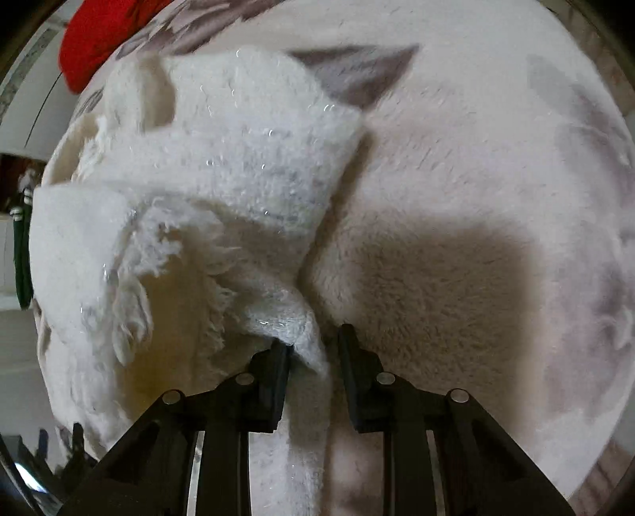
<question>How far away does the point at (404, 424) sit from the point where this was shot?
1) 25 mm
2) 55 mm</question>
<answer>2</answer>
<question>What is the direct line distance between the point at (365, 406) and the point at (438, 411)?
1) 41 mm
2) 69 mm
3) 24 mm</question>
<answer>3</answer>
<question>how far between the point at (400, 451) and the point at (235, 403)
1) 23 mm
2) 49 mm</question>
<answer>2</answer>
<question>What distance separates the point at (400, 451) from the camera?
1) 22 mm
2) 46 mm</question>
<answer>2</answer>
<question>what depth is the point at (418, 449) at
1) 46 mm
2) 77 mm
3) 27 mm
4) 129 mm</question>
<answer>1</answer>
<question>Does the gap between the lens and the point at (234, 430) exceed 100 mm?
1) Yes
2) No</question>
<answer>2</answer>
